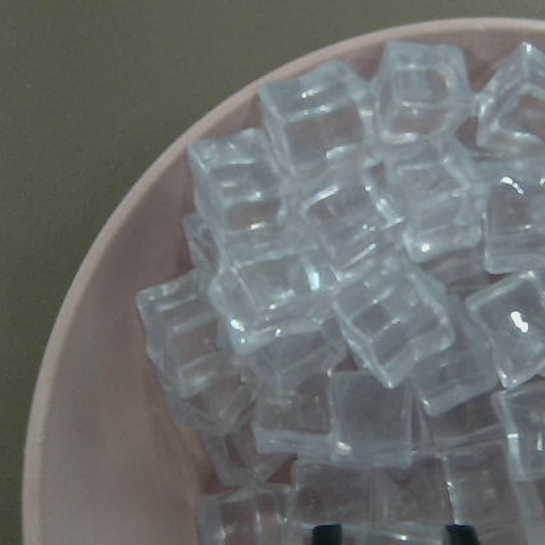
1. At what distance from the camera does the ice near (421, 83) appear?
153 millimeters
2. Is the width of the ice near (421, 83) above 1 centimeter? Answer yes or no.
Yes
